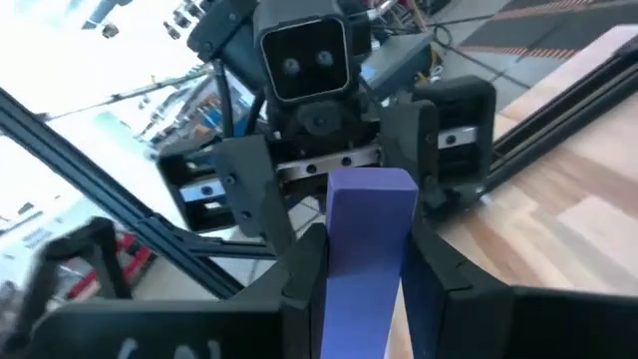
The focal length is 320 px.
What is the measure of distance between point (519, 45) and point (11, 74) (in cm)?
417.7

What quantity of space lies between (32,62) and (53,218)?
4.905 feet

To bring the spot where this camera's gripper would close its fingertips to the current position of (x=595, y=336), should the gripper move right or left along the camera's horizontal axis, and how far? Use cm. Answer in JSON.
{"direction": "right", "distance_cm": 2.0}

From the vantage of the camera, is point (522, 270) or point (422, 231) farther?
point (522, 270)

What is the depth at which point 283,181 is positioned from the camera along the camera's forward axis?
0.610 ft

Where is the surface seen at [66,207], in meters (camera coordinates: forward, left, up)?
(3.251, 2.595, -0.262)

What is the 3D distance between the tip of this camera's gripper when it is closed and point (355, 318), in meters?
0.03

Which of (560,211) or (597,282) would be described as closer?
(597,282)

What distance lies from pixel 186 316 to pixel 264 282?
0.100 feet

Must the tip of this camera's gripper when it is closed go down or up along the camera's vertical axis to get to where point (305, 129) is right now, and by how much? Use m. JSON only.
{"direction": "up", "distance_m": 0.048}

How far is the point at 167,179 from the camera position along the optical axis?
6.89 inches

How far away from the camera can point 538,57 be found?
2.34 m

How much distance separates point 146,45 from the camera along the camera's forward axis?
3.30m

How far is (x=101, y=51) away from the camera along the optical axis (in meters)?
3.04

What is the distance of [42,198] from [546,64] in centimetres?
445.9

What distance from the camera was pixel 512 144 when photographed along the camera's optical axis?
50.4cm

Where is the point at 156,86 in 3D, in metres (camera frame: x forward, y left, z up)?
(3.569, 1.846, 1.058)

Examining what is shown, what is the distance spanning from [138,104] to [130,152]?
533 mm

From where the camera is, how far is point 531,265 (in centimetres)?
35.0

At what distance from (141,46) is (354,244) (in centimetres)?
393.6

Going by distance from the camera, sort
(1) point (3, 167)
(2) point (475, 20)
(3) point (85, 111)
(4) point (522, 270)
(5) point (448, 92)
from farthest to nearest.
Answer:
(2) point (475, 20) → (3) point (85, 111) → (1) point (3, 167) → (4) point (522, 270) → (5) point (448, 92)

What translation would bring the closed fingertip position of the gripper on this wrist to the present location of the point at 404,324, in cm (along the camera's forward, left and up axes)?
(30.4, -9.3, -16.3)

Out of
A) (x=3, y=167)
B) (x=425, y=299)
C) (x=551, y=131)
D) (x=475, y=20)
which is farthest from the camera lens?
(x=475, y=20)

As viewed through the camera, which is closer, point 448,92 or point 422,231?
point 422,231

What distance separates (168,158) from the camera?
0.564 ft

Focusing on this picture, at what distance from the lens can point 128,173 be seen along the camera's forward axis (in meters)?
3.45

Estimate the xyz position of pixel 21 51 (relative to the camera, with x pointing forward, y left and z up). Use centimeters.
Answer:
(255.1, 238.5, 103.3)
